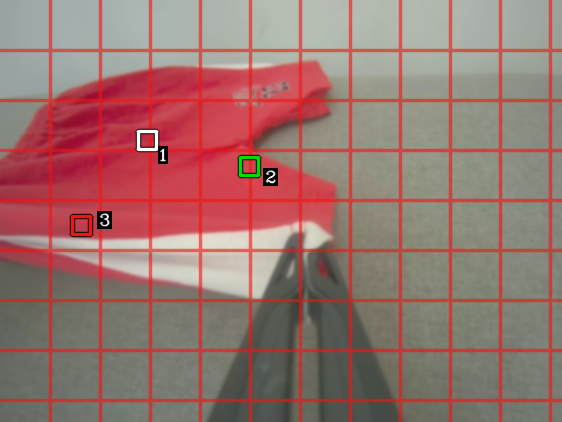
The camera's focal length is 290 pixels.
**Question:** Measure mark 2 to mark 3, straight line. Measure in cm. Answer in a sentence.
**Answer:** The vector from mark 2 to mark 3 has a length of 12.6 centimetres.

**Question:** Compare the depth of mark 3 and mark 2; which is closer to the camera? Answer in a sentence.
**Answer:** Depth-wise, of mark 3 and mark 2, the nearer is mark 3.

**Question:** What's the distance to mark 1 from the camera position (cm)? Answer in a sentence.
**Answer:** The estimated depth of mark 1 from the camera is 29.8 centimetres.

